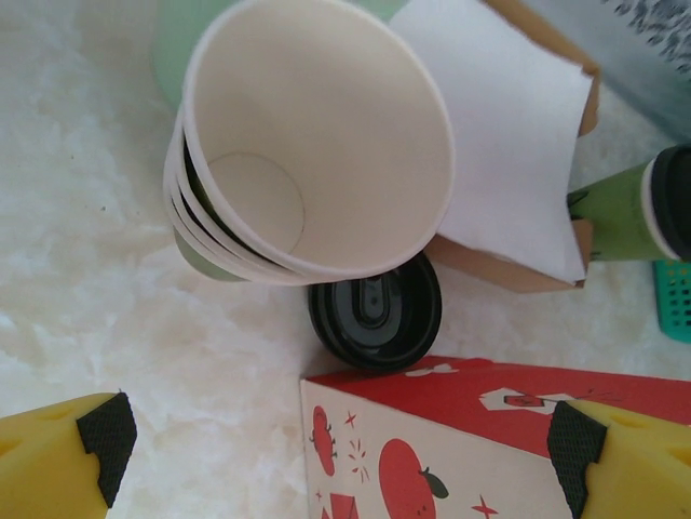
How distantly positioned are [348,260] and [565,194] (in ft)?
0.914

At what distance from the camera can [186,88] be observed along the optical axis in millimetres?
107

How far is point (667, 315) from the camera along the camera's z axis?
0.451 metres

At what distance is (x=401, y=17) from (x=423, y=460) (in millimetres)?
273

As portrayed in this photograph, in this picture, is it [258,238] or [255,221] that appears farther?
[255,221]

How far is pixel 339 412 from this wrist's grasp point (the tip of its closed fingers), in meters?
0.141

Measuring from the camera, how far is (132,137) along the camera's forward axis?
9.72 inches

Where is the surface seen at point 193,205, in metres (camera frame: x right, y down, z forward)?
(-0.042, -0.017, 0.124)

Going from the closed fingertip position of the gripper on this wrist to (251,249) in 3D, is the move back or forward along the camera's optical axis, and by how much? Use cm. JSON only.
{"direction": "forward", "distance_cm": 3.1}

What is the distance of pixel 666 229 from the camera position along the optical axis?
0.297 meters

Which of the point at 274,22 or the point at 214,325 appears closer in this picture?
the point at 274,22

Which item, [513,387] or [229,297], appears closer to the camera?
[513,387]

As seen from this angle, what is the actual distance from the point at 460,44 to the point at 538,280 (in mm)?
186

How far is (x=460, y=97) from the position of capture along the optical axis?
30.8cm

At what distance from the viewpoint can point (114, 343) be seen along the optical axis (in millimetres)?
229

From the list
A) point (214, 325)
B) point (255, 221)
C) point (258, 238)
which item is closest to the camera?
point (258, 238)

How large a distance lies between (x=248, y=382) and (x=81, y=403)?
0.588ft

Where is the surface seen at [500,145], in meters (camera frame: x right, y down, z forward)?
(0.124, -0.090, 0.323)

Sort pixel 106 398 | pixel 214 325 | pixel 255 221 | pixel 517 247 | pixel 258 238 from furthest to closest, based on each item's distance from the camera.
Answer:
pixel 517 247, pixel 214 325, pixel 255 221, pixel 258 238, pixel 106 398

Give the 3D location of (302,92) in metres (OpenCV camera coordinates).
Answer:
(-0.014, -0.067, 0.167)

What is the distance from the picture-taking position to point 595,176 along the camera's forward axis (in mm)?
446

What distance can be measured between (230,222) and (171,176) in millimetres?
41

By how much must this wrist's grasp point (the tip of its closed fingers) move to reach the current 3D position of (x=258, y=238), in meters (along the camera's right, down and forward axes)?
(-0.022, -0.041, 0.018)

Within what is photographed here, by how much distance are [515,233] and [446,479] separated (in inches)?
8.16

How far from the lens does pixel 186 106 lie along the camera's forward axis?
106 mm

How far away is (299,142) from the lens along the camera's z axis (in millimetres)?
201

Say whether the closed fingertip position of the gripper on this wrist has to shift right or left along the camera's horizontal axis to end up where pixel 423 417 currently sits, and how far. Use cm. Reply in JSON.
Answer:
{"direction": "right", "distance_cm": 3.3}
